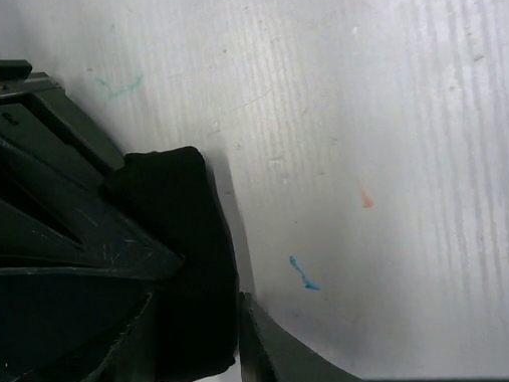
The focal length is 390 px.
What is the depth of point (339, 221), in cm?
14.2
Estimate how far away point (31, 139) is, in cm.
12.4
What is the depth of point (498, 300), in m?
0.128
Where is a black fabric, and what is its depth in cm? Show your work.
Position in the image: (162, 190)
Edges: (151, 153), (210, 374)
Size in pixels = √((210 − 151)² + (374 − 153)²) = 229 px
Actual size ≈ 8.9 cm
Depth = focal length × actual size / size in pixels = 390 × 8.9 / 229 = 15.2 cm
